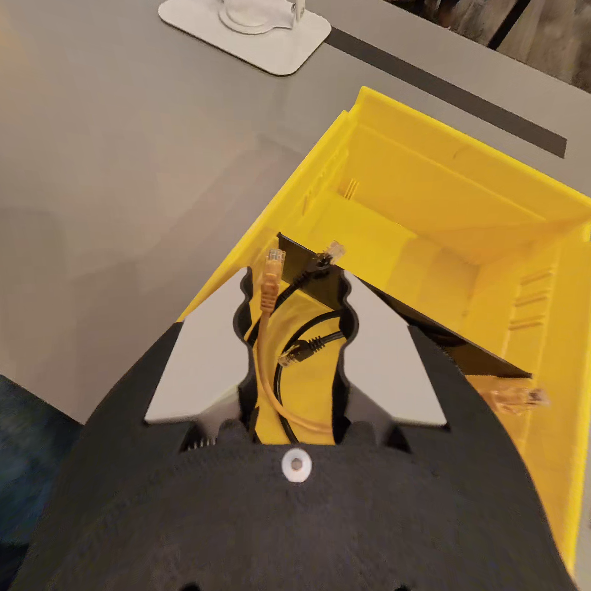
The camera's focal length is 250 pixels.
Estimate the distance between the camera and the point at [444, 361]. Use a full sentence.
=> The distance between the lens and the point at [444, 361] is 0.078 meters.
When you look at this picture and think about how far things are from the camera, which would you say is nearer, the point at [516, 181] or the point at [209, 202]? Use a full sentence.
=> When the point at [516, 181] and the point at [209, 202] are compared by distance to the camera, the closer is the point at [516, 181].
Quick check: how far is the point at [556, 97] from the point at [159, 380]? Use a full sentence.
=> Going straight from the point at [556, 97] to the point at [159, 380] covers 0.676 meters.
